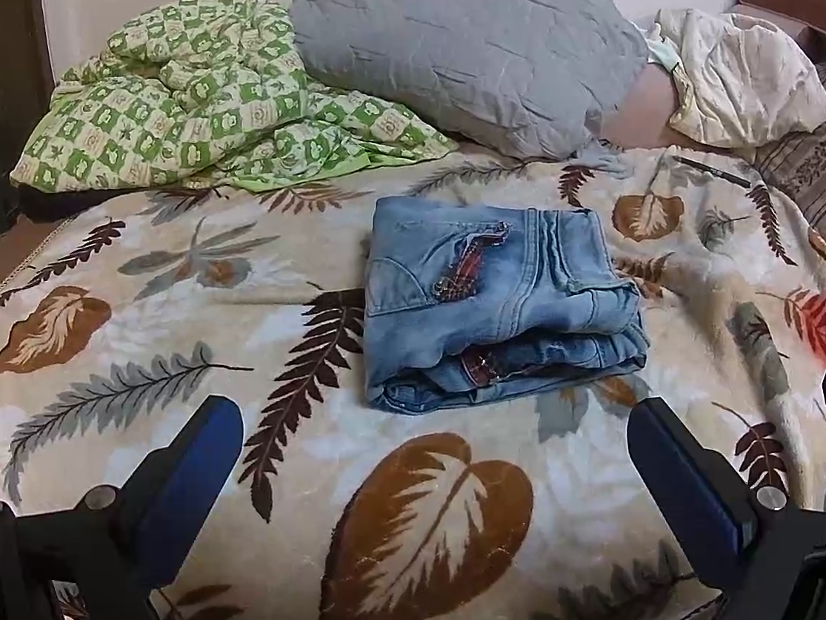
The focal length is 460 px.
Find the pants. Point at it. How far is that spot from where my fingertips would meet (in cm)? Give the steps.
Where the fingertips would meet: at (431, 388), depth ≈ 13.1 cm
Pants: at (497, 314), depth ≈ 28.5 cm
Forward = object depth - fingertip depth = 28.5 - 13.1 = 15.4 cm
Right of the fingertips ≈ 4.1 cm
Down from the fingertips ≈ -0.7 cm
Distance = sqrt(forward^2 + right^2 + down^2) = sqrt(15.4^2 + 4.1^2 + (-0.7)^2) = 16.0 cm
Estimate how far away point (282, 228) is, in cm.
49.9
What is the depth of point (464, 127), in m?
0.67
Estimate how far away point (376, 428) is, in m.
0.30
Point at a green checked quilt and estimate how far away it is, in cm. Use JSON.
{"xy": [188, 101], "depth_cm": 57.5}
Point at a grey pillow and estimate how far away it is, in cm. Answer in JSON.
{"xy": [465, 41], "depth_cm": 62.6}
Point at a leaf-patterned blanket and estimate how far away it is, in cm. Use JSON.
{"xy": [435, 500], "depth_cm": 25.6}
